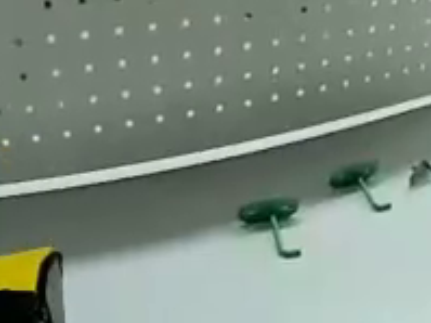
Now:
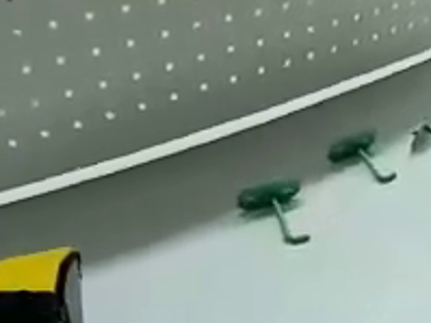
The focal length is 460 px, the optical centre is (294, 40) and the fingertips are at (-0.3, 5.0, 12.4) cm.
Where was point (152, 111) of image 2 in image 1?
[169, 124]
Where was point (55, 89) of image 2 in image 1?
[80, 94]
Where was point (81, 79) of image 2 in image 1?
[105, 87]
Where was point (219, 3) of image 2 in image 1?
[240, 31]
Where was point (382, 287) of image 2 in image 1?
[368, 305]
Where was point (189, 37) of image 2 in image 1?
[209, 60]
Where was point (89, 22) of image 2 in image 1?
[118, 36]
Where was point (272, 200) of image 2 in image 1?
[271, 216]
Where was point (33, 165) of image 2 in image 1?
[52, 161]
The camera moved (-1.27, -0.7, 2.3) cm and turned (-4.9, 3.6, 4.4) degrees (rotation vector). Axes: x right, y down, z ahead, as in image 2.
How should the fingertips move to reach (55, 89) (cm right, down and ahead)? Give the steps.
In image 1: (80, 94)
Lens distortion: too large to triangulate
Depth ~ 28.6 cm
Right of the camera ~ -16.5 cm
Down from the camera ~ 3.4 cm
From the fingertips = (right, down, depth) - fingertips = (-16.5, 3.4, 28.6) - (-0.3, 5.0, 12.4) = (-16.2, -1.6, 16.2) cm
Is that point where the fingertips would close? no
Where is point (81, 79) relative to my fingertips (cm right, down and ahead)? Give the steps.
In image 1: (105, 87)
Lens distortion: too large to triangulate
Depth ~ 29.5 cm
Right of the camera ~ -14.8 cm
Down from the camera ~ 2.7 cm
From the fingertips = (right, down, depth) - fingertips = (-14.8, 2.7, 29.5) - (-0.3, 5.0, 12.4) = (-14.5, -2.3, 17.1) cm
Is that point where the fingertips would close? no
